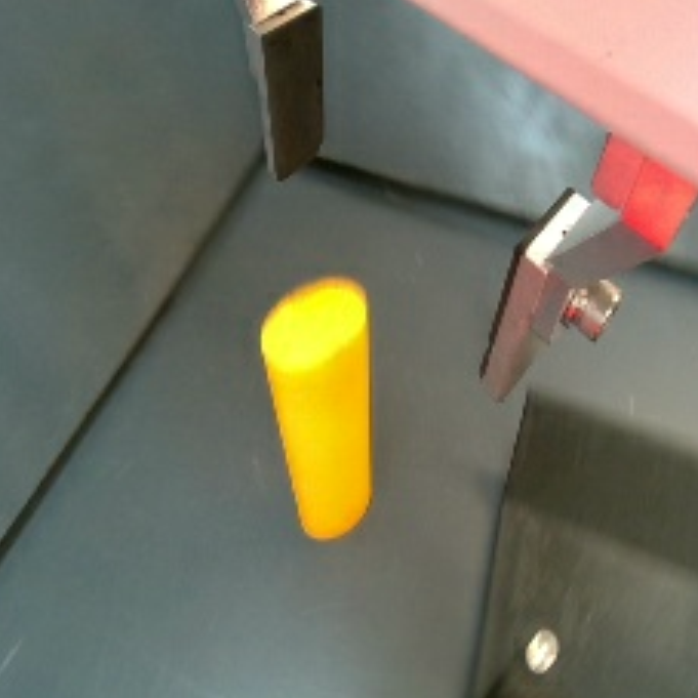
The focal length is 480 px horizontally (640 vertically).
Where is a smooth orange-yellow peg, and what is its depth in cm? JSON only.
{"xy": [315, 342], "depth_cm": 14.6}
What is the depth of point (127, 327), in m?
0.267
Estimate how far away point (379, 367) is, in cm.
26.6
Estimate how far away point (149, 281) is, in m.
0.279
